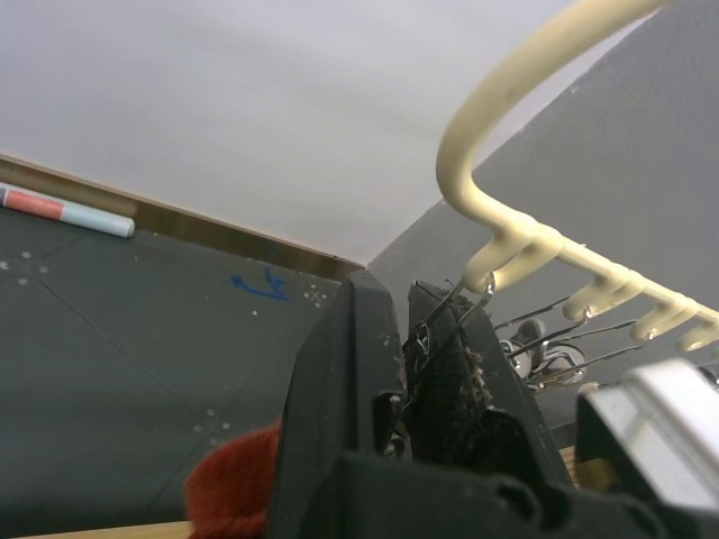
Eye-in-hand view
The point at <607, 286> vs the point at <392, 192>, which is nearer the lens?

The point at <607, 286>.

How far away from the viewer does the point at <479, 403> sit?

64 millimeters.

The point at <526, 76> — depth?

77 millimeters.

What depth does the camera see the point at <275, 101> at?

615 millimeters.

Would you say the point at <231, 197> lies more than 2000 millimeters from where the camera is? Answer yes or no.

No.

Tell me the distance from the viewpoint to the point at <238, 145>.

674 millimeters.

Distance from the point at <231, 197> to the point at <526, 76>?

740 millimeters.

